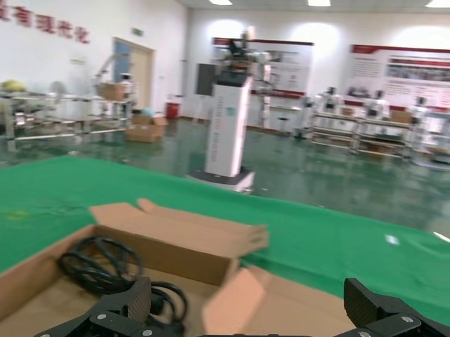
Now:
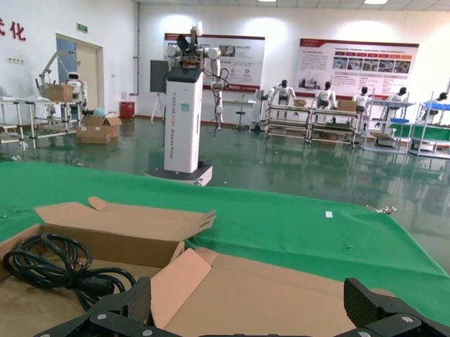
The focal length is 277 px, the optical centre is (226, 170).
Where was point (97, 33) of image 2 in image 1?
[151, 37]
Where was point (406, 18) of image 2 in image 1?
out of view
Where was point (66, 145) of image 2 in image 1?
[115, 142]
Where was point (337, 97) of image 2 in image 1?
[390, 107]
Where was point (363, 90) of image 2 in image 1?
[419, 101]
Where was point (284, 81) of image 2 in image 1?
[331, 88]
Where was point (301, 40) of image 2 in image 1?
[354, 46]
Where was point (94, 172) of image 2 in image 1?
[143, 172]
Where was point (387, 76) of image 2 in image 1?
[448, 86]
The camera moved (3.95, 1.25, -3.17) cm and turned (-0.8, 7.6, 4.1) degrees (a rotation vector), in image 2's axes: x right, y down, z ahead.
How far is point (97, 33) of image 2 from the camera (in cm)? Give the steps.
In image 1: (151, 37)
Lens distortion: small
Corrected for the turn = (151, 37) rotated by (0.8, -7.6, -4.1) degrees = (99, 33)
Parallax in x = 99 - 97 = 2 px, too small to triangulate
Estimated depth ~ 587.8 cm
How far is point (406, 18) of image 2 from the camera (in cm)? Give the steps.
In image 1: out of view, so can't triangulate
Estimated depth ~ 567.4 cm
